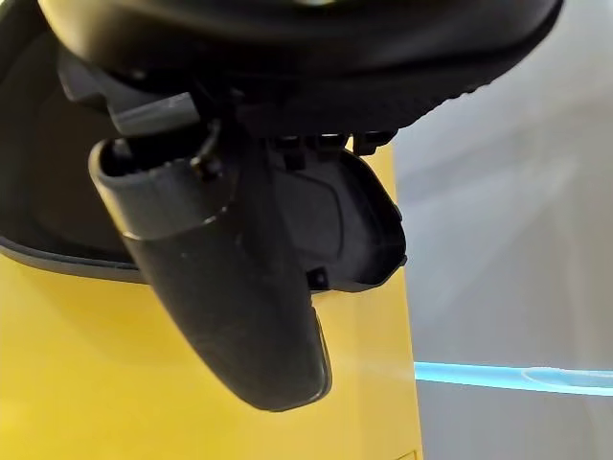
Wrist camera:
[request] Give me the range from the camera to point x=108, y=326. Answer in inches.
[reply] 5.8 in
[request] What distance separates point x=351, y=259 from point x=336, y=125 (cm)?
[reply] 18.2 cm
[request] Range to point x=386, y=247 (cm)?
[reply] 24.9 cm
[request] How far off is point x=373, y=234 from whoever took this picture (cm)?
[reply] 24.4 cm
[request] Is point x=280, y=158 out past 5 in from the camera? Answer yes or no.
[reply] Yes
